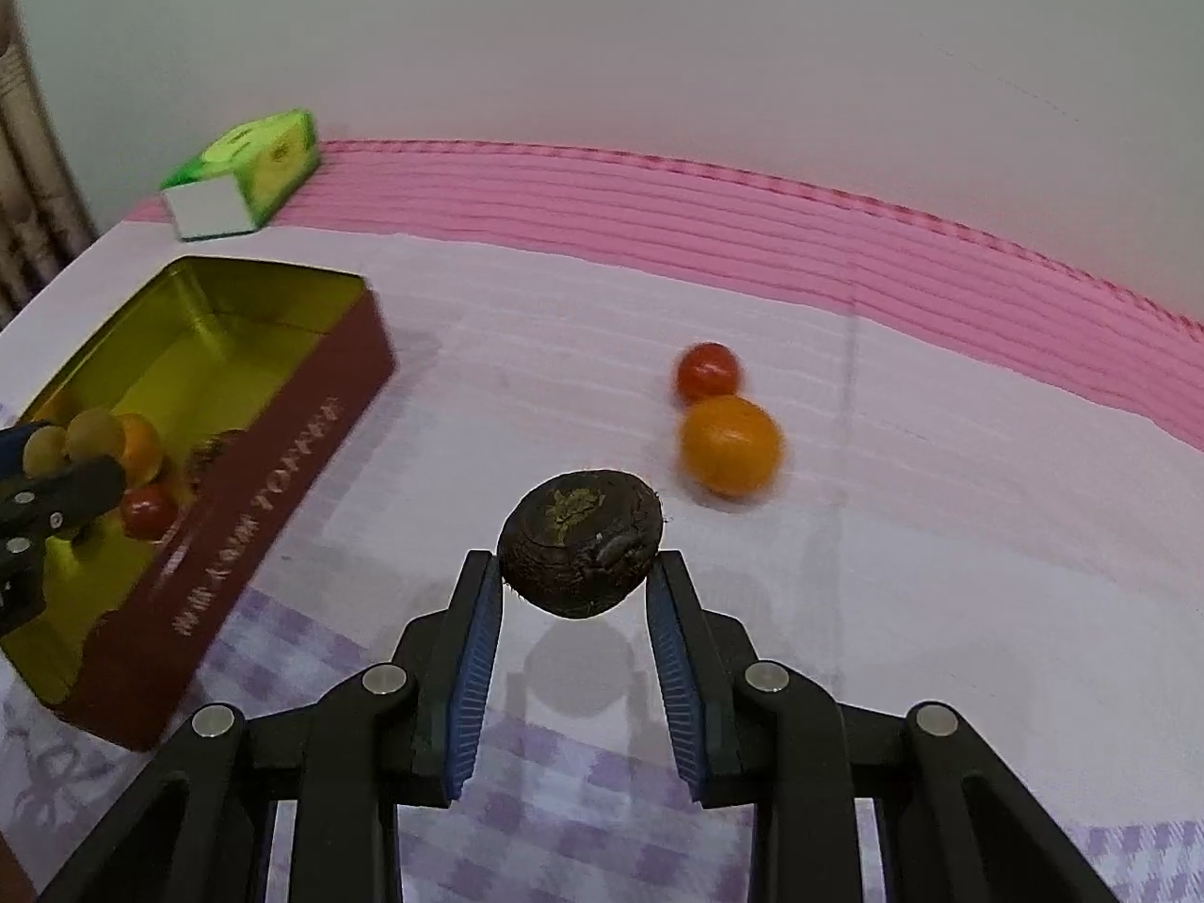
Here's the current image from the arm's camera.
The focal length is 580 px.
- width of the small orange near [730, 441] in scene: 4.0 centimetres.
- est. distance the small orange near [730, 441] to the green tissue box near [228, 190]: 42.0 centimetres.
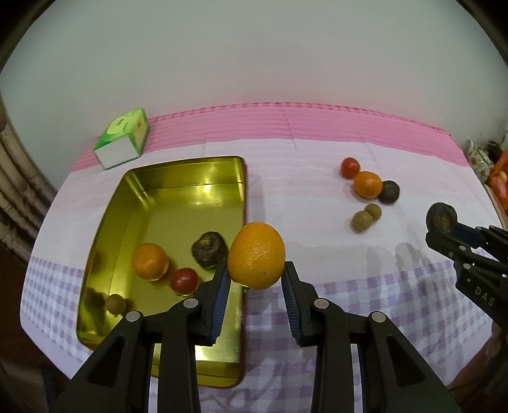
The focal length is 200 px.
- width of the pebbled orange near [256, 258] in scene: 3.1 centimetres.
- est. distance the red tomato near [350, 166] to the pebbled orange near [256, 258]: 22.1 centimetres.
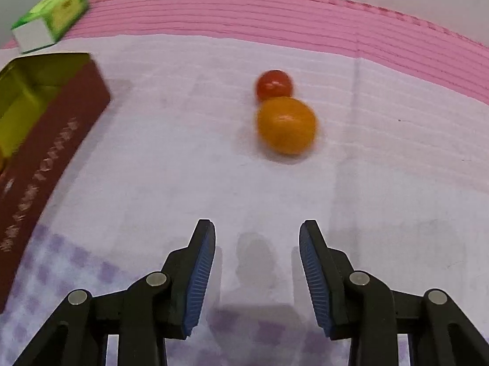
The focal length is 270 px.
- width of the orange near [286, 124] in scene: 4.0 centimetres.
